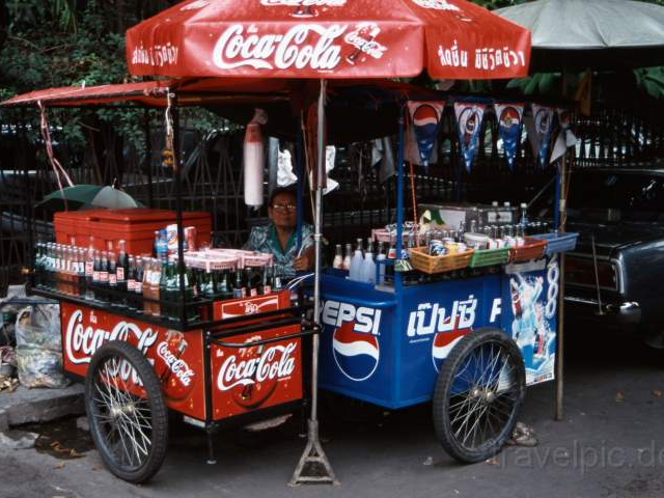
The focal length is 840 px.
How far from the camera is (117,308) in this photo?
473 cm

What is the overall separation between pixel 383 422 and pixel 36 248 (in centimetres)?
262

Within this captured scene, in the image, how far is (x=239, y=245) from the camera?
25.9ft

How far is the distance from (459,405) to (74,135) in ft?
14.1

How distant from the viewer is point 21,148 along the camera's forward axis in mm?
7347

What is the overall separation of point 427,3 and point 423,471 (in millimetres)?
2662

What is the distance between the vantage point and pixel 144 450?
4680mm

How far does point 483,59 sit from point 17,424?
12.6ft

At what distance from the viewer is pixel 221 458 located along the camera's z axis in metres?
5.17

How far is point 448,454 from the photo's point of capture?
16.6 ft

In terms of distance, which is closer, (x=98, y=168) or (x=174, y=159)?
(x=174, y=159)

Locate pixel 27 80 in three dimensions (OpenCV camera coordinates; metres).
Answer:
(-2.75, -1.52, 7.56)

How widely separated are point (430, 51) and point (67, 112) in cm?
456

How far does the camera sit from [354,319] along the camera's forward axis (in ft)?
16.2

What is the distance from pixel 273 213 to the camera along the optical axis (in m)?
5.82

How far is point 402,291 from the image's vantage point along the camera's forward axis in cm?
472

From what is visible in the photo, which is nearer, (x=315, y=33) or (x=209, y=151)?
(x=315, y=33)

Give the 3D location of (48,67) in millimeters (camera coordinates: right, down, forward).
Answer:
(-2674, -1706, 7906)

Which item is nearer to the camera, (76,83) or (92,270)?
(92,270)

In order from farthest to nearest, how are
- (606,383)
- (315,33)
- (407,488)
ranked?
(606,383), (407,488), (315,33)

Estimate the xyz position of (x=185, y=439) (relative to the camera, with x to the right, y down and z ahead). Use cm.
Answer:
(-96, 125, 551)

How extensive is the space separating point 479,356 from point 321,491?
1.23 metres

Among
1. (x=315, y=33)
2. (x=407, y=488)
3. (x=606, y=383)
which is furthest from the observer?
(x=606, y=383)
